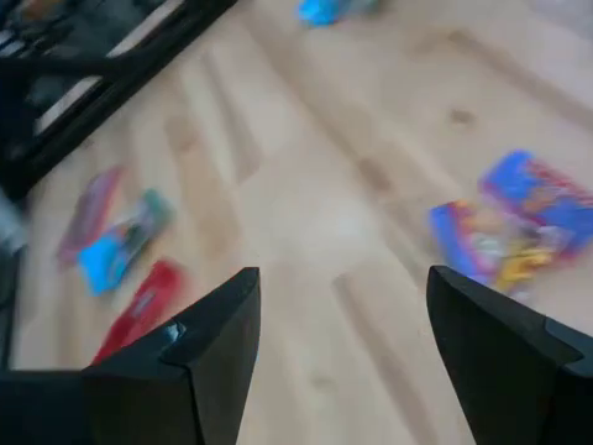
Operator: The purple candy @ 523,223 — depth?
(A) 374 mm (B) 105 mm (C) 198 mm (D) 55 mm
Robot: (C)
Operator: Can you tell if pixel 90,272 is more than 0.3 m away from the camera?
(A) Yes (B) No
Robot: (A)
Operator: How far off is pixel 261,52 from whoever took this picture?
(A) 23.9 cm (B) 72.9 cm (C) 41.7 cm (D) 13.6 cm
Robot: (C)
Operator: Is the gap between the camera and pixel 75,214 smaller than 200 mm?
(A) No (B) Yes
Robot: (A)
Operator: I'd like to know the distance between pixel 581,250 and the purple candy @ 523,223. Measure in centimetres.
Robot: 2.9 cm
